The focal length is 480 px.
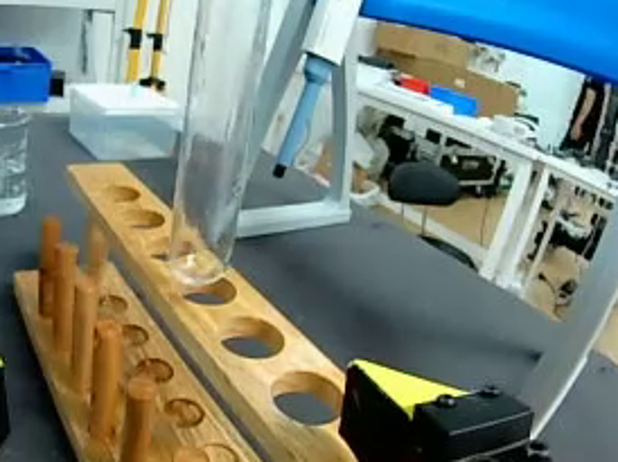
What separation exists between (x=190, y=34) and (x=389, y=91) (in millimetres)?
1136

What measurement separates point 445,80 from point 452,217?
3.044 feet

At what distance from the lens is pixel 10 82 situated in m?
1.370

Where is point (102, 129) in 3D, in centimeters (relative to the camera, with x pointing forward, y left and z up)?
(48.5, 22.7, 11.4)

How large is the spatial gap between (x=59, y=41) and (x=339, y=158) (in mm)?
2059

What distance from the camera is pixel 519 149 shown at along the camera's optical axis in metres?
1.637

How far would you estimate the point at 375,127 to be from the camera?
3.425 m

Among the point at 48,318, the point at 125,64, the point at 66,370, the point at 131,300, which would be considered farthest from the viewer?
the point at 125,64

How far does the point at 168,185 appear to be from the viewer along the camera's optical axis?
18.58 inches

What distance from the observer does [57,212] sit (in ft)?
1.197

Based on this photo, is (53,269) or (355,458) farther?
(53,269)

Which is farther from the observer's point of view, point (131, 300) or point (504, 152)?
point (504, 152)

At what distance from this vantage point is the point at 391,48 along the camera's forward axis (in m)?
3.217

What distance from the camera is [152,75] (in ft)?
6.247

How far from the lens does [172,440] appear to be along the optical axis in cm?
18.4

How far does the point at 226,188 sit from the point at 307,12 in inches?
10.14

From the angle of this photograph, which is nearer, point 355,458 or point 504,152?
point 355,458

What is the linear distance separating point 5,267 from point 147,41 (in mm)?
2005

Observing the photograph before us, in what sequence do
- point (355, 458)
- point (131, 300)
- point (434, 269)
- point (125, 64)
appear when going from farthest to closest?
point (125, 64) → point (434, 269) → point (131, 300) → point (355, 458)

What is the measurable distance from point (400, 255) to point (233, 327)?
0.313m

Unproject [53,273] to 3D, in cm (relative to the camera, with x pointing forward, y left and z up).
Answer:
(20.9, 12.4, -2.3)

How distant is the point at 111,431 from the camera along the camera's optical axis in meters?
0.172

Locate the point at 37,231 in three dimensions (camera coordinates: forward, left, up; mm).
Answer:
(330, 212, -2)
